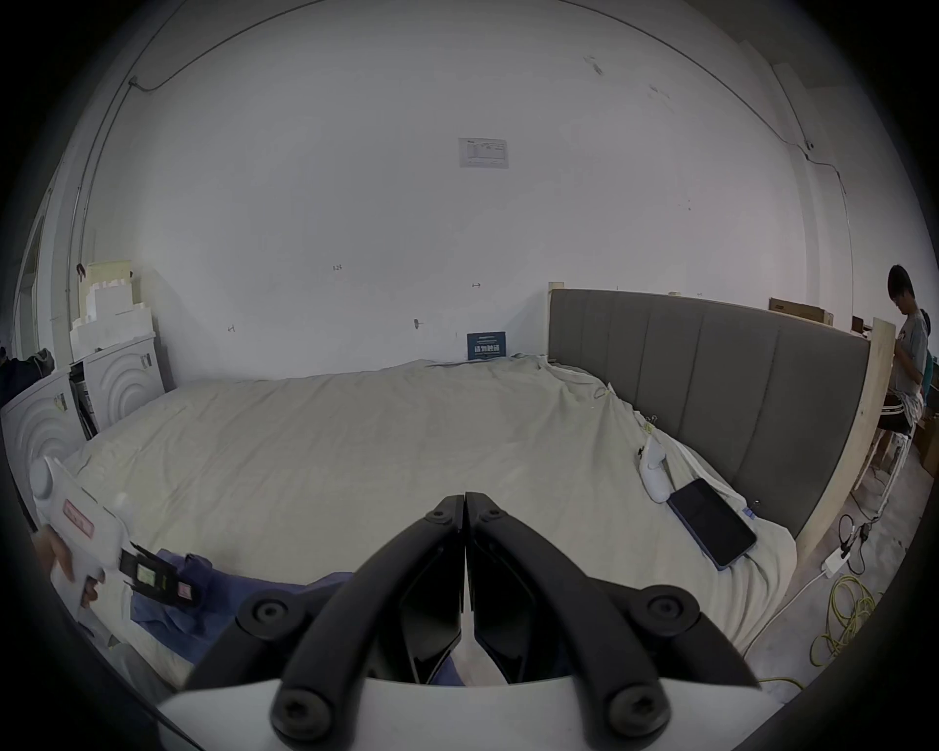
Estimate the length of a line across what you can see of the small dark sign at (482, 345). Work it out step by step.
True size ≈ 17.7 cm
Endpoints: (467, 347), (505, 344)
Size in pixels = √((505 − 467)² + (347 − 344)²) = 38 px
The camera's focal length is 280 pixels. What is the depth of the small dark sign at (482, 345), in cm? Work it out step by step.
Distance from the camera = focal length × true size / size in pixels = 280 × 17.7 / 38 = 130.4 cm
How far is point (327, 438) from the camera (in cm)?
58.2
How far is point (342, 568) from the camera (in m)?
0.281
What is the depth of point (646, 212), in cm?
115.5
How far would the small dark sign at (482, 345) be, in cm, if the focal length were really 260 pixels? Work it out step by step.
Distance from the camera = focal length × true size / size in pixels = 260 × 17.7 / 38 = 121.1 cm
